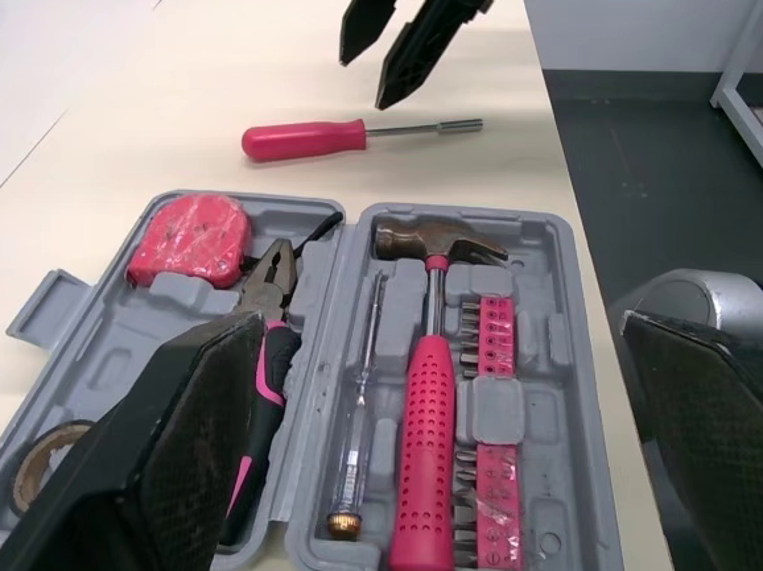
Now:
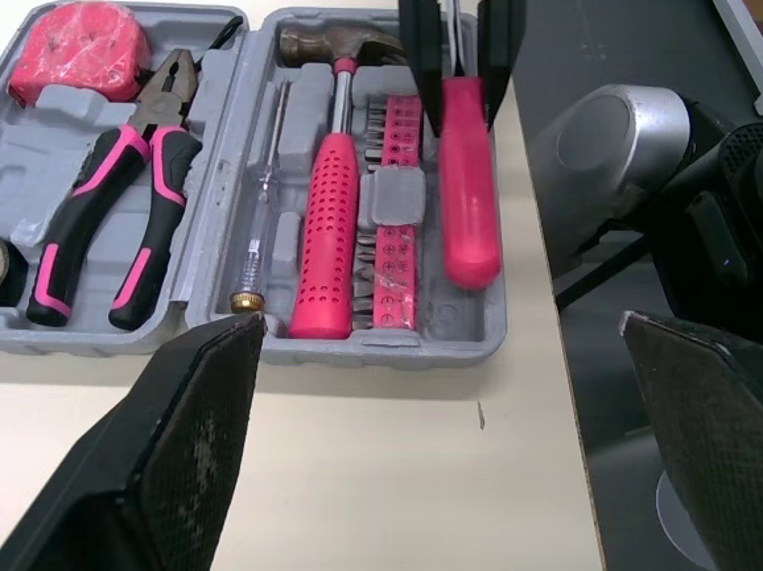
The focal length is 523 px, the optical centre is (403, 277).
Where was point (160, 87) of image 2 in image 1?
[263, 278]
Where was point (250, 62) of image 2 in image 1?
[348, 257]
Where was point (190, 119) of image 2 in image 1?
[290, 312]
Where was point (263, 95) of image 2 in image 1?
[360, 291]
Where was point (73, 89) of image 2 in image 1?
[184, 277]
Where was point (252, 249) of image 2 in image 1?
[351, 462]
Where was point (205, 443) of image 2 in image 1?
on the gripper
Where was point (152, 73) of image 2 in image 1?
[254, 260]
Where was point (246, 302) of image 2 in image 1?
[344, 525]
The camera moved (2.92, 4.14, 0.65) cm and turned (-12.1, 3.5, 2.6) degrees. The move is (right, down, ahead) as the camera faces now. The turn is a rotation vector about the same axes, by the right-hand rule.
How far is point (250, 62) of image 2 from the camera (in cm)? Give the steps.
In image 1: (348, 257)
Lens distortion: small
Without the rotation = (348, 257) rotated by (12.1, -3.5, -2.6) degrees = (310, 147)
Shift in y = 147 - 62 = 85 px
Pixels from centre = 147 - 277 = -130 px
Depth = (focal length · move down - pixels from centre · move ahead) / shift = (523 · 4.14 - (-130) · 0.65) / 85 = (2165.22 - (-84.5)) / 85 = 2249.72 / 85 = 26.5 cm
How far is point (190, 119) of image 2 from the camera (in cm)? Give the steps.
In image 1: (290, 312)
Lens distortion: small
Without the rotation = (290, 312) rotated by (12.1, -3.5, -2.6) degrees = (254, 207)
Shift in y = 207 - 119 = 88 px
Pixels from centre = 207 - 277 = -70 px
Depth = (focal length · move down - pixels from centre · move ahead) / shift = (523 · 4.14 - (-70) · 0.65) / 88 = (2165.22 - (-45.5)) / 88 = 2210.72 / 88 = 25.1 cm
